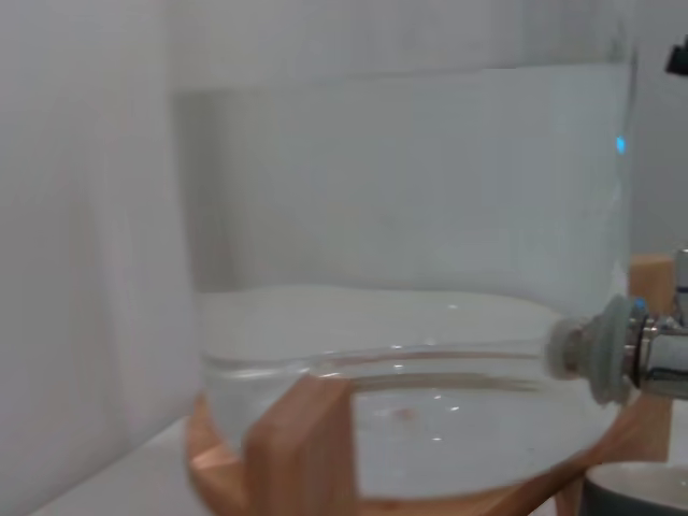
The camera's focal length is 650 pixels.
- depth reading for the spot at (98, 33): 378 mm
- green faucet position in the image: Not in this picture
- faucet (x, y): (657, 355)
